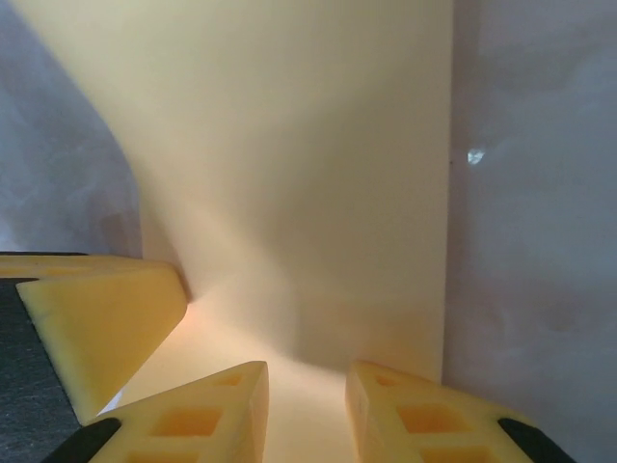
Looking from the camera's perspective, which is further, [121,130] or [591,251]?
[121,130]

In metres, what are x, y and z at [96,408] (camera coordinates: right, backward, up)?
(-0.044, -0.077, -0.036)

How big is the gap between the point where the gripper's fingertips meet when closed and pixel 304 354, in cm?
0.6

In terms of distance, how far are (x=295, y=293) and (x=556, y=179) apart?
0.057 meters

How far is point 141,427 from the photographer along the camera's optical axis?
0.061 meters

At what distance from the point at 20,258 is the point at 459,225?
11.1 cm

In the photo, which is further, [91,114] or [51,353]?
[91,114]

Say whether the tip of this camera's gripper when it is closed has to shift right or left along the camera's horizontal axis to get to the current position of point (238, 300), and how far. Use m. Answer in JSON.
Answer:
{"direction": "left", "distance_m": 0.019}

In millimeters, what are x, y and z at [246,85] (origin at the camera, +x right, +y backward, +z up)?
(-14, -84, 34)

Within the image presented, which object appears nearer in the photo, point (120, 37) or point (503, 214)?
point (503, 214)

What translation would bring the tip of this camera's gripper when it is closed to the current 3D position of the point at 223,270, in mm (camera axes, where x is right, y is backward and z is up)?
(-23, -8, 26)

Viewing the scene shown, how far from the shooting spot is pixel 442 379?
7.9 centimetres

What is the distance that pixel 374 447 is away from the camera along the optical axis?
0.066 m

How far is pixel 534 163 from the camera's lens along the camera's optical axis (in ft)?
0.202

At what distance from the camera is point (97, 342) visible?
0.081m

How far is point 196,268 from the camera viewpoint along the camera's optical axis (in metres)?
0.107

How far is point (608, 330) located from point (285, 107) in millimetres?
72

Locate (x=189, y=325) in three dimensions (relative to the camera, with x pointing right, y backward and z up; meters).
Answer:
(-0.037, -0.117, -0.028)

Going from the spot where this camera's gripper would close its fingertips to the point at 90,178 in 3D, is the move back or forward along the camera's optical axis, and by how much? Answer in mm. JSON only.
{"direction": "forward", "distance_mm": 29}

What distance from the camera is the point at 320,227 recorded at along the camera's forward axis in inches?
3.24

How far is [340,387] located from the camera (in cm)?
9.1

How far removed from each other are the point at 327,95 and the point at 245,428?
0.064 meters

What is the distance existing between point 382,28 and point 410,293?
50 mm

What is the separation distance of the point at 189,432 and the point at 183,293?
49mm

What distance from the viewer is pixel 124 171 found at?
0.113 m
